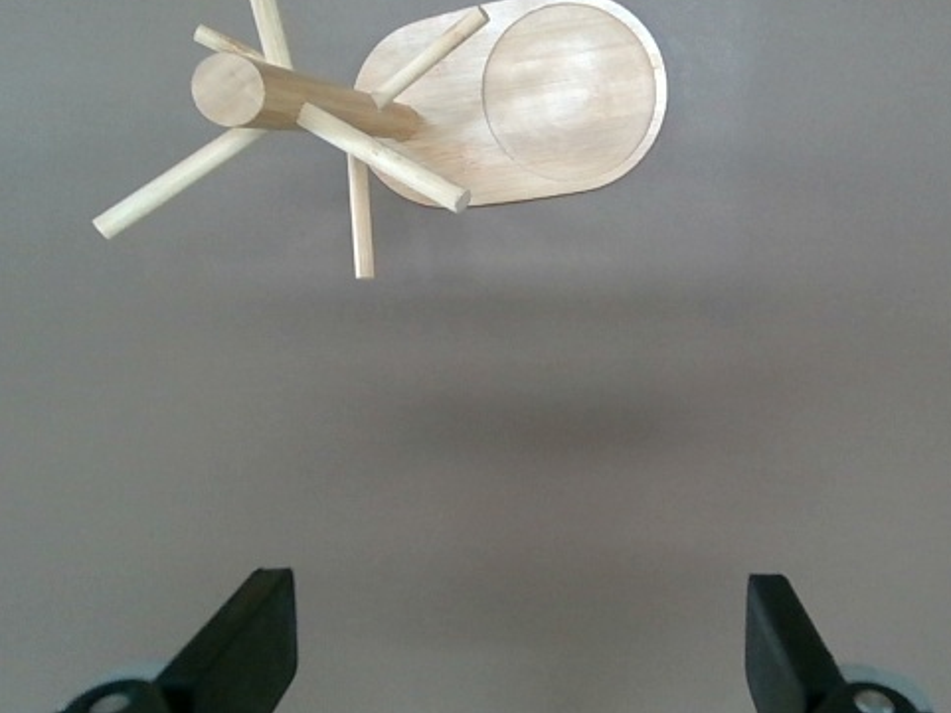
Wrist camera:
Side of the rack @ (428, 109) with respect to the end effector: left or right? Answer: left
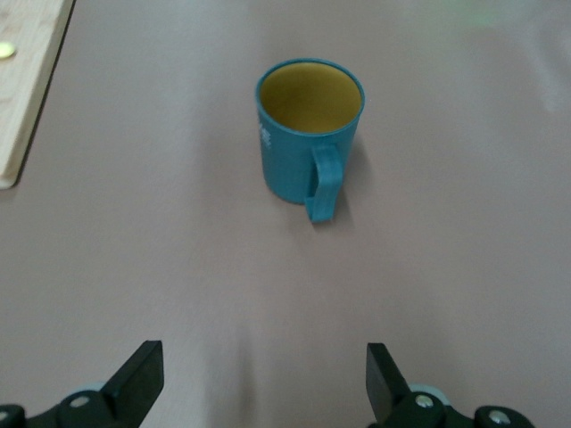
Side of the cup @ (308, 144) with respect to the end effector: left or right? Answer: right
